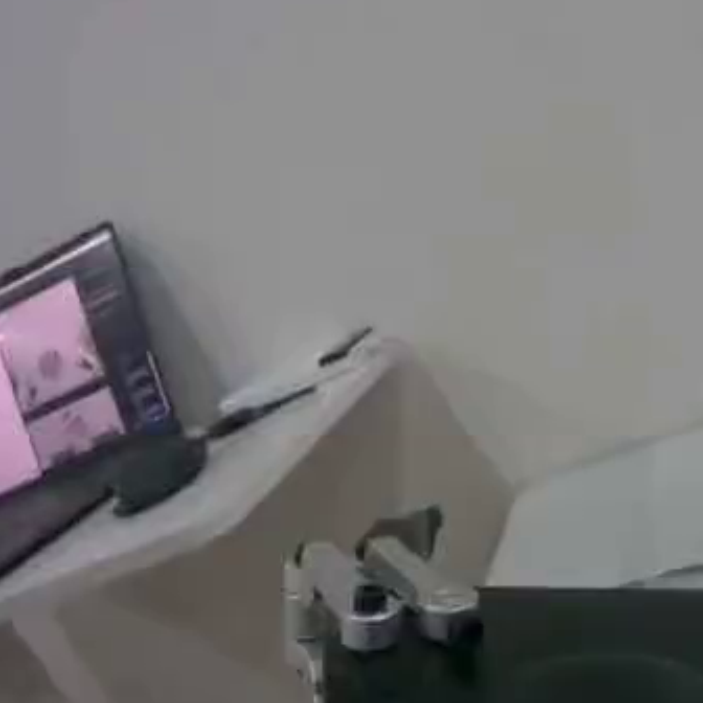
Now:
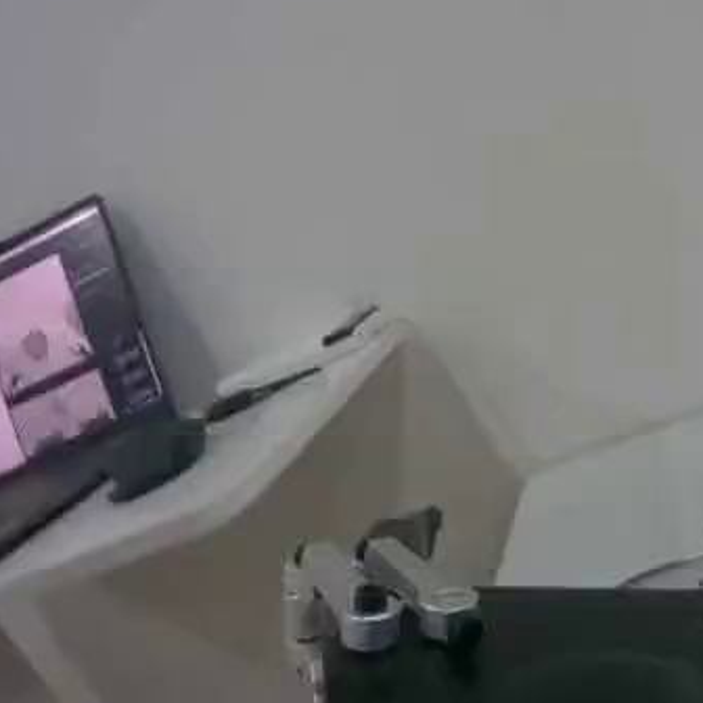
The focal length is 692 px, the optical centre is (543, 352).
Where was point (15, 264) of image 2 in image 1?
[32, 287]
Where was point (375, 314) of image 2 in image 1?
[370, 335]
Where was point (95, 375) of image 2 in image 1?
[105, 393]
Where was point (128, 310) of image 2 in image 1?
[137, 331]
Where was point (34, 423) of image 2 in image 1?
[49, 438]
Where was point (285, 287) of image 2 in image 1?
[286, 308]
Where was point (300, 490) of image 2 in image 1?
[301, 502]
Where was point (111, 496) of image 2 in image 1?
[116, 511]
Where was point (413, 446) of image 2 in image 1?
[409, 461]
